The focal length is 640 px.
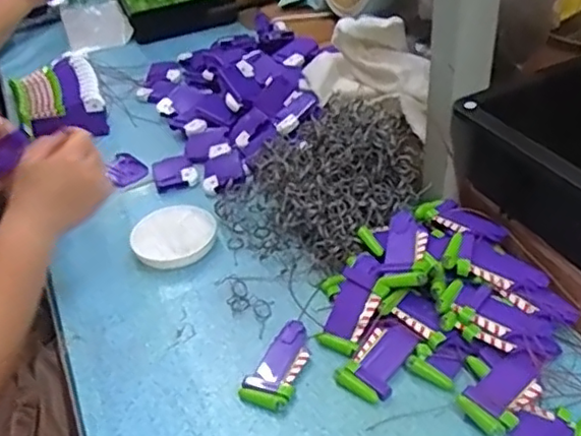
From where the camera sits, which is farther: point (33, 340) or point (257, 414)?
point (33, 340)

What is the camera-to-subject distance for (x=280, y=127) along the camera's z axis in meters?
0.815

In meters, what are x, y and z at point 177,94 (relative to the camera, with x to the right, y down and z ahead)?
(-0.169, -0.185, 0.969)

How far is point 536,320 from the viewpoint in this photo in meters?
0.533

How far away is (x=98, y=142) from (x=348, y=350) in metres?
0.521

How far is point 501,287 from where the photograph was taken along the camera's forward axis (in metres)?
0.553

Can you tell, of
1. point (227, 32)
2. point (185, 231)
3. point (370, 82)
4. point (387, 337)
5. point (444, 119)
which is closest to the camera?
point (387, 337)

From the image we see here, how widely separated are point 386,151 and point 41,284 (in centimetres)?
37.4

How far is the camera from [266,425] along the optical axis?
509mm

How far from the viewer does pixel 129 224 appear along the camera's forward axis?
719mm

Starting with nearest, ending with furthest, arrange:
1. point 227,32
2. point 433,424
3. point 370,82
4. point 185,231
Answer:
point 433,424 < point 185,231 < point 370,82 < point 227,32

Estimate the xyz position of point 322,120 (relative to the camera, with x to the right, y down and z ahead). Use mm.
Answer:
(34, -103, 685)

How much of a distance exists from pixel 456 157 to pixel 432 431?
273mm

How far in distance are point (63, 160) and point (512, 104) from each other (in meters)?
0.433

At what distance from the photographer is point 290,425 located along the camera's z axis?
50.6 cm

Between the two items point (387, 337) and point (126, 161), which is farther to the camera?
point (126, 161)

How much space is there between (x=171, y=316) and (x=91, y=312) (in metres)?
0.086

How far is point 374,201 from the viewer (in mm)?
653

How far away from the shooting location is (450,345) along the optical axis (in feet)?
1.750

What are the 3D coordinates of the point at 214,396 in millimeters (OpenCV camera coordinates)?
(-66, 154, 539)

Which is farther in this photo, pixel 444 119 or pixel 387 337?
pixel 444 119

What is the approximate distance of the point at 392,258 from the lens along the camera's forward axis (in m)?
0.588

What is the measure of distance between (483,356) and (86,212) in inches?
16.68
